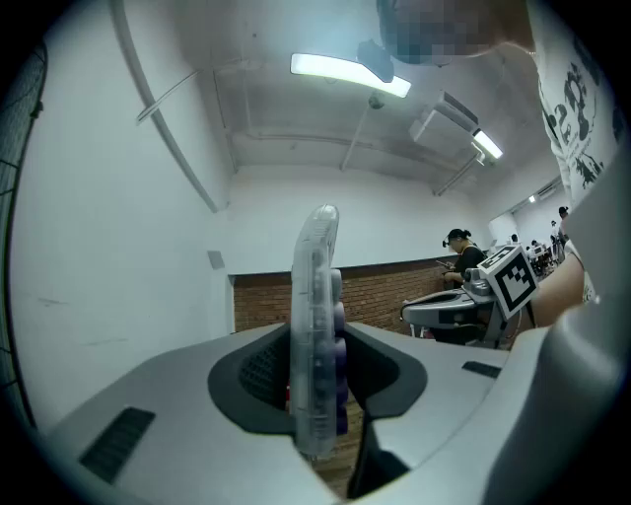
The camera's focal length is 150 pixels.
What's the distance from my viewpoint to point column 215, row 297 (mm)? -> Roughly 1542 millimetres from the viewpoint.
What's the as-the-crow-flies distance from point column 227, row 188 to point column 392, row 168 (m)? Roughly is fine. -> Somewhere around 3.11 metres.
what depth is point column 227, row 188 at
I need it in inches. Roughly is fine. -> Roughly 78 inches from the viewpoint.
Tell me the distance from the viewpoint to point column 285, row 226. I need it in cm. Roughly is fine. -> Depth: 205 centimetres.
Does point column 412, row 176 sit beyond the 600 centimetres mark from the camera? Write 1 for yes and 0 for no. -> 0
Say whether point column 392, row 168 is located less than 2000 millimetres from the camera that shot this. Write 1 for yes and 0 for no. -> 0
